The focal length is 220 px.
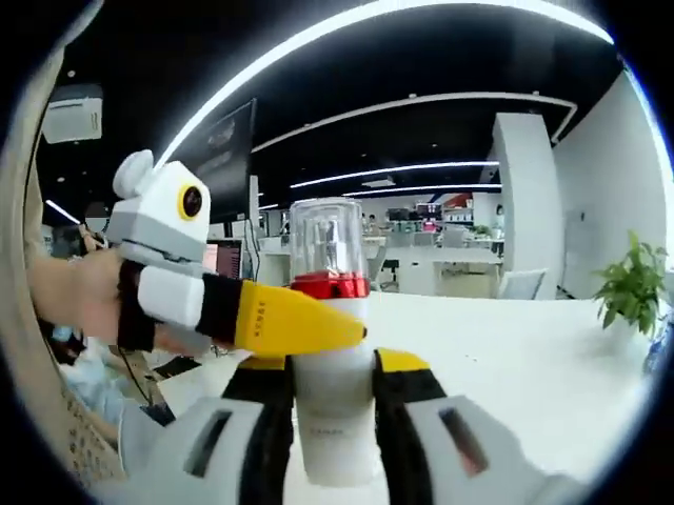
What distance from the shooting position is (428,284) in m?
2.338

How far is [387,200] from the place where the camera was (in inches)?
217.21

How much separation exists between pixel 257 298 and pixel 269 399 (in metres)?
0.037

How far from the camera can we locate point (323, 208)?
11.2cm

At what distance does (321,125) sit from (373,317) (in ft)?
10.146

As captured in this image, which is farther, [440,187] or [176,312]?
[440,187]

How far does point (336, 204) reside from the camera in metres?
0.113

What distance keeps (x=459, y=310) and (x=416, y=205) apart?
459.9 centimetres

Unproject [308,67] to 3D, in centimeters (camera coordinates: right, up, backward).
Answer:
(-28.9, 194.3, -173.1)

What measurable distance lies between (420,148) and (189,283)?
4.540 meters

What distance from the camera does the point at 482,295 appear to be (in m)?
2.905

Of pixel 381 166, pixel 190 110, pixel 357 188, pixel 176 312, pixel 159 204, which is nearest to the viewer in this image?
pixel 176 312

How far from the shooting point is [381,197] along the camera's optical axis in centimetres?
557.2

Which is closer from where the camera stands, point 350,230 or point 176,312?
point 176,312

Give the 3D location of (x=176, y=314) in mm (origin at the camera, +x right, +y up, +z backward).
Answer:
(-66, -26, -72)

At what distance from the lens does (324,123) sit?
284.1 centimetres

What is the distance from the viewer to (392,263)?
2.660 metres
